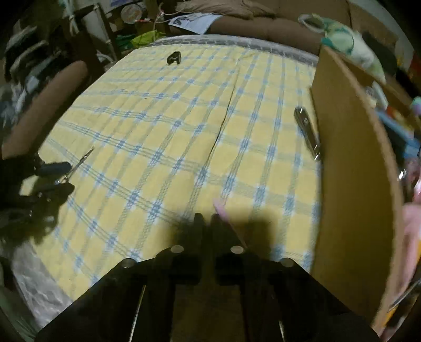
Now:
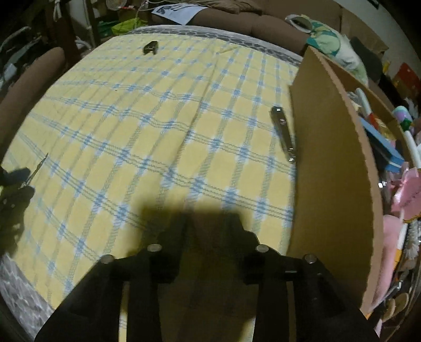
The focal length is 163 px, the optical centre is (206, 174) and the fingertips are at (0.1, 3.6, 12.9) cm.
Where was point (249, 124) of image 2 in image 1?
[274, 126]
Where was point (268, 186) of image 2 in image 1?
[296, 184]
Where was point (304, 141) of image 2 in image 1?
[327, 139]
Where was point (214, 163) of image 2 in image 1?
[244, 162]
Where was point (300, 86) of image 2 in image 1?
[320, 87]
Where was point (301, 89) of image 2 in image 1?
[321, 89]
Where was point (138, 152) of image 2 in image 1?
[171, 154]
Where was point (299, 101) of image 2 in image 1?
[320, 102]
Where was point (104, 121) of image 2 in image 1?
[137, 127]
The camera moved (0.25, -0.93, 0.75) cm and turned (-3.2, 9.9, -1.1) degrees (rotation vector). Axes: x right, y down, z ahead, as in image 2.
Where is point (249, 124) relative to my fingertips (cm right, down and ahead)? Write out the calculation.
In image 1: (274, 126)
Lens distortion: small
With the camera's turn undone = (274, 126) rotated by (3.2, -9.9, 1.1) degrees = (245, 120)
Shift in x = 245 - 249 = -4 px, too small to triangulate
Depth ≈ 17.1 cm
Right of the camera ≈ 4.7 cm
Down from the camera ≈ -5.6 cm
From the fingertips = (right, down, depth) - fingertips = (4.7, -5.6, 17.1) - (0.1, 3.6, 12.9) = (4.6, -9.2, 4.2) cm
Between the fingers? no
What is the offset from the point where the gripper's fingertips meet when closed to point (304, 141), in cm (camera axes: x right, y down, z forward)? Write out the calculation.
In image 1: (327, 139)
Lens distortion: too large to triangulate
Depth ≈ 14.6 cm
Right of the camera ≈ 10.2 cm
Down from the camera ≈ -3.5 cm
From the fingertips = (right, down, depth) - fingertips = (10.2, -3.5, 14.6) - (0.1, 3.6, 12.9) = (10.1, -7.1, 1.7) cm
Between the fingers? no
